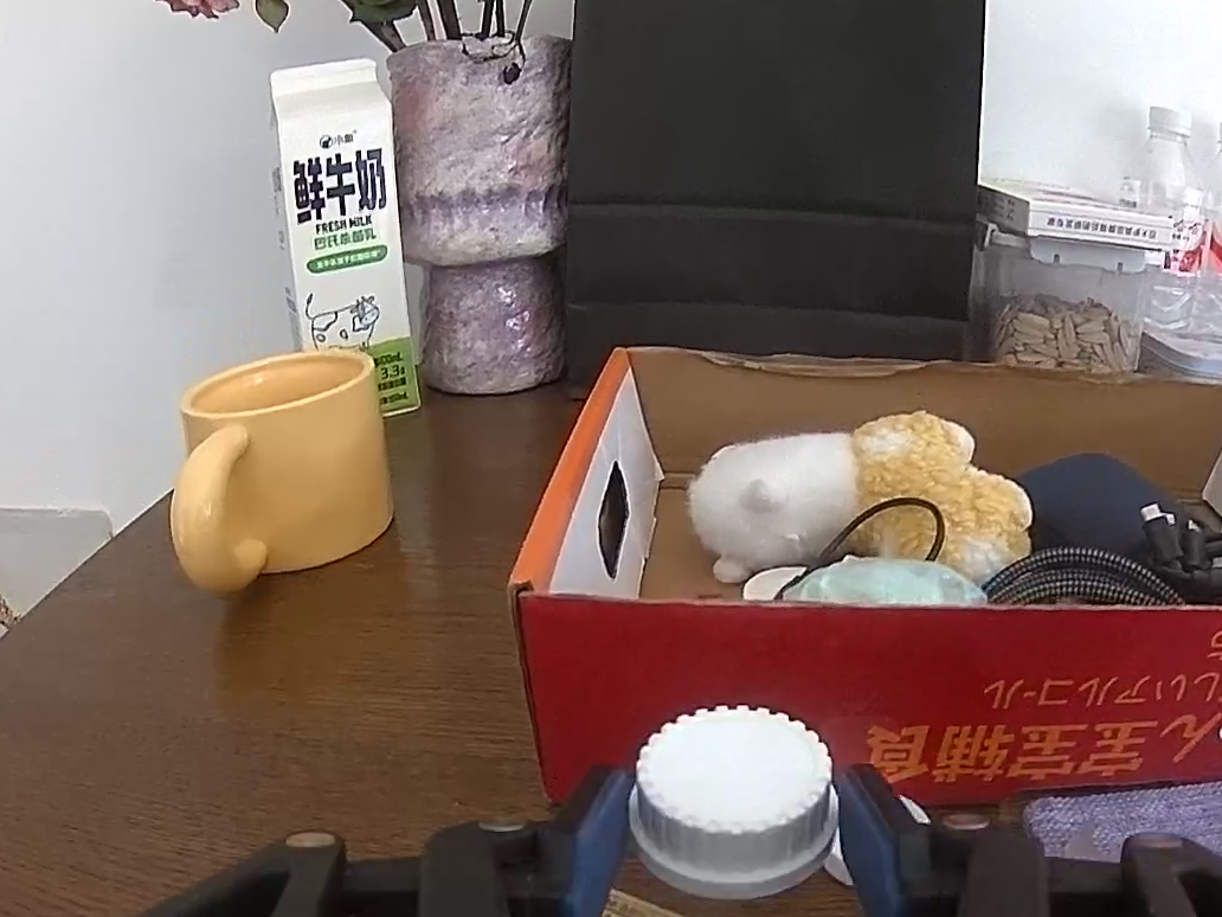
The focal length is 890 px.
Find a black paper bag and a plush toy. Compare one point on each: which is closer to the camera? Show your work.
Black paper bag: pixel (777, 78), depth ≈ 47.6 cm
Plush toy: pixel (764, 500), depth ≈ 33.4 cm
Comparison: 33.4 < 47.6
Closer to the camera: plush toy
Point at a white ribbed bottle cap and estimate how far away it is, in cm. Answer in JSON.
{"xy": [731, 805], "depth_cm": 14.2}
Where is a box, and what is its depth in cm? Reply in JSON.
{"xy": [975, 704], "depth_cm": 22.1}
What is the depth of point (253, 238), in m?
0.633
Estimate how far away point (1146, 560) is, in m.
0.304
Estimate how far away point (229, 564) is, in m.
0.310
